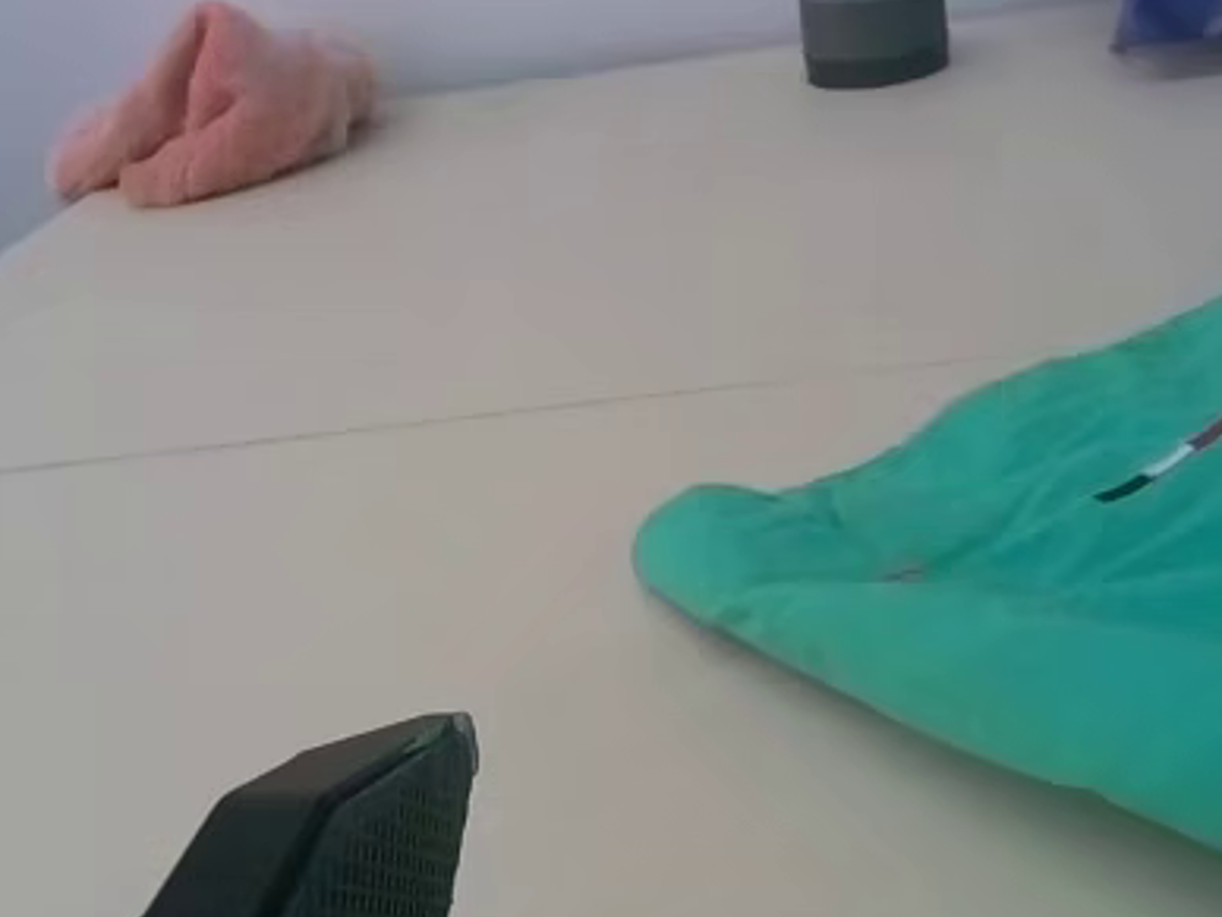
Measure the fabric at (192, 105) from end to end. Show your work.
Real size ≈ 16.0 cm
Edges: (59, 150), (358, 50)
Size in the image = √((358 - 59)² + (150 - 50)²) = 315 px
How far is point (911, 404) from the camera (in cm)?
30.0
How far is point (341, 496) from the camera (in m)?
0.311
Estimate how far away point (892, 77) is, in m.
0.539
